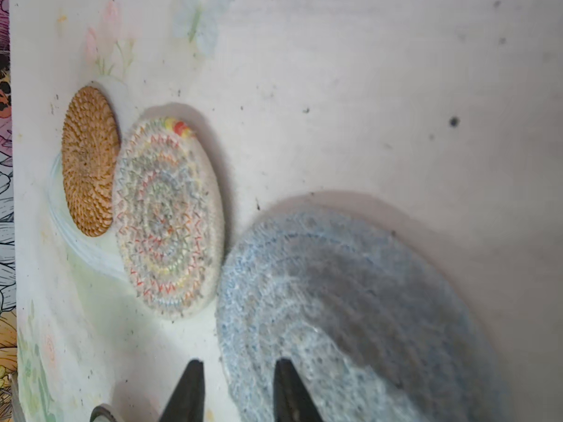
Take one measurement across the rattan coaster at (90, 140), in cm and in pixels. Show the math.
True span ≈ 10.5 cm
Edge pixels: (82, 231), (96, 88)
Apparent span = sqrt((96 - 82)^2 + (231 - 88)^2) = 144 px
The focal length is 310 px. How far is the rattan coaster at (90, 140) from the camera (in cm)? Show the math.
Distance = focal length * true span / apparent span = 310 * 10.5 / 144 = 22.6 cm
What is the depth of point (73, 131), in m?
0.256
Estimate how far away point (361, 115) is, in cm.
9.7
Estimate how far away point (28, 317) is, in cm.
44.6
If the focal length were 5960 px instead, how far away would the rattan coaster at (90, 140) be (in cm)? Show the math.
Distance = focal length * true span / apparent span = 5960 * 10.5 / 144 = 434.6 cm
